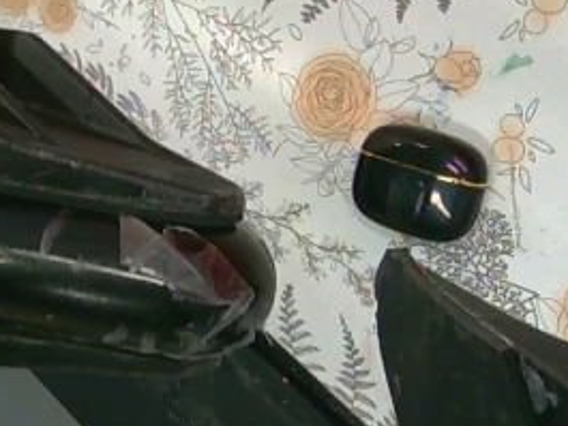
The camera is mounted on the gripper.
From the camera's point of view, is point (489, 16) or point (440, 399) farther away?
I'd go with point (489, 16).
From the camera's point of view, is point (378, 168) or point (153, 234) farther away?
Point (378, 168) is farther.
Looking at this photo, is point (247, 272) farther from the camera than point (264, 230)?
No.
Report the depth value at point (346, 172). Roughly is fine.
It's about 39 cm away.
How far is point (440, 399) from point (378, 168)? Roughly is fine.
My estimate is 24 cm.
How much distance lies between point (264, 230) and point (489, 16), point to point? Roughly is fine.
Roughly 14 cm.
